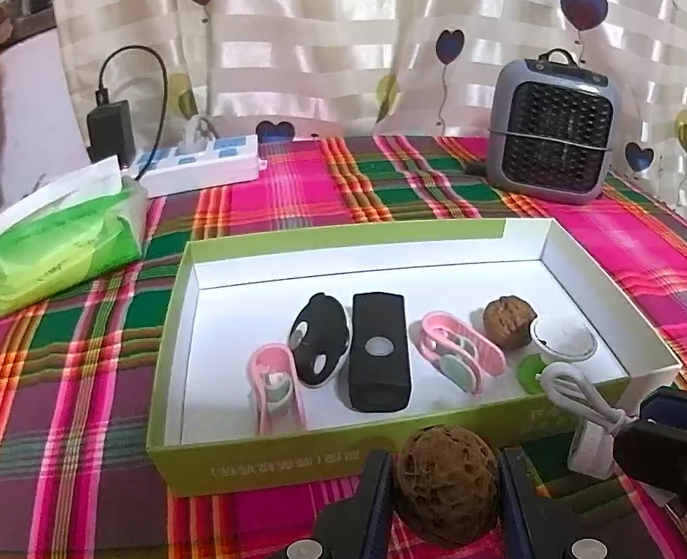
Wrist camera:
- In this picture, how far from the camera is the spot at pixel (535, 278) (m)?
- The spot at pixel (535, 278) sits about 0.293 meters away.
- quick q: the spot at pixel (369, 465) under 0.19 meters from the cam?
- Yep.
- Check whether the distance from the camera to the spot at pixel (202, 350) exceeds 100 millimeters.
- Yep.
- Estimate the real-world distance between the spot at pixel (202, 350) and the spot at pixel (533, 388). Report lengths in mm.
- I'd say 175 millimeters.
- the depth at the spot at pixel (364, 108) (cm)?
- About 53.4 centimeters.
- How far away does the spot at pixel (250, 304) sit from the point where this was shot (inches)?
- Around 10.8 inches.
